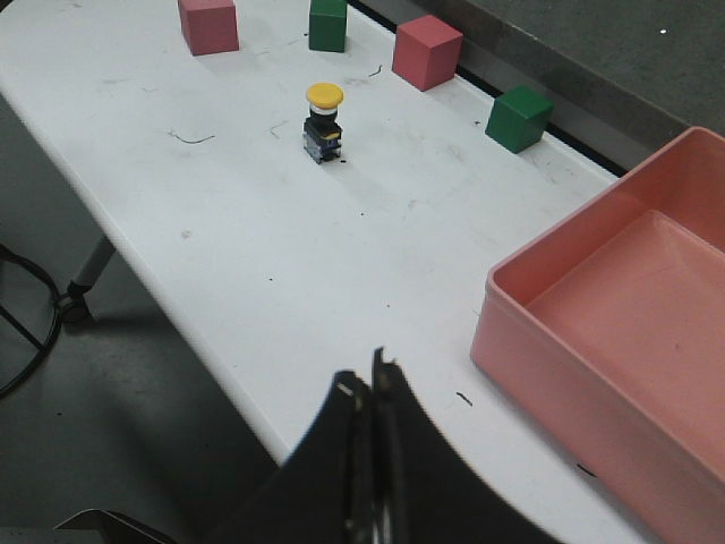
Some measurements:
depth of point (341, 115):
67 centimeters
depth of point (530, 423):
44 centimeters
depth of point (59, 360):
122 centimeters
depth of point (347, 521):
6 centimeters
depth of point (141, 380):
121 centimeters
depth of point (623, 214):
54 centimeters
